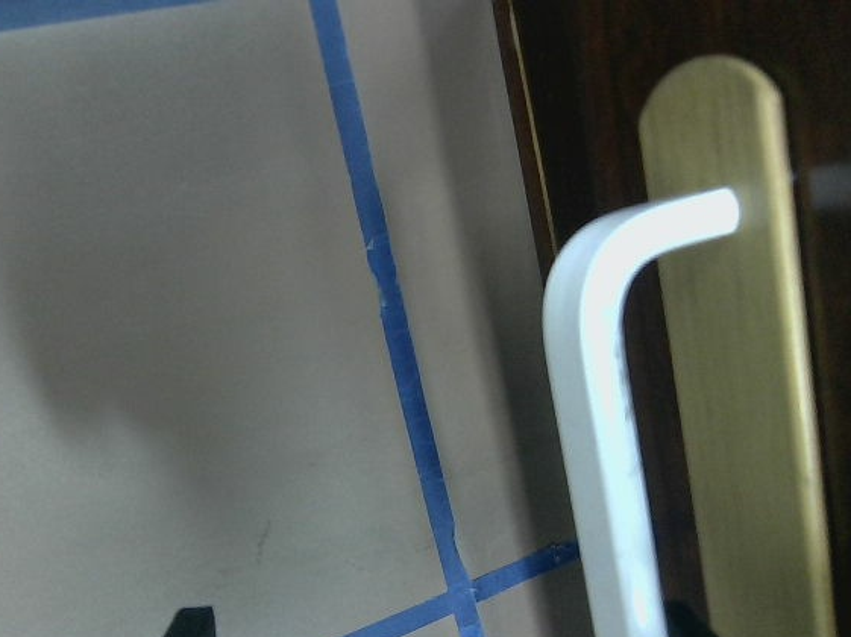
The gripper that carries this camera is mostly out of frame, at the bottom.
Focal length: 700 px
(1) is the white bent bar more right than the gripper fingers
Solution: yes
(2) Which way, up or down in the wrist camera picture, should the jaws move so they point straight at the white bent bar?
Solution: up
